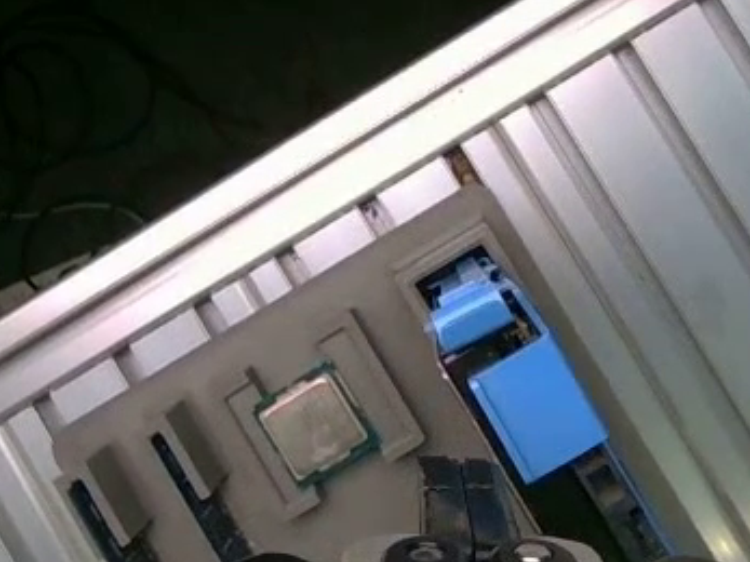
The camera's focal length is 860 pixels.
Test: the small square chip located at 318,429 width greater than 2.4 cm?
Yes.
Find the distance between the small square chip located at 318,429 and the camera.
327 mm.
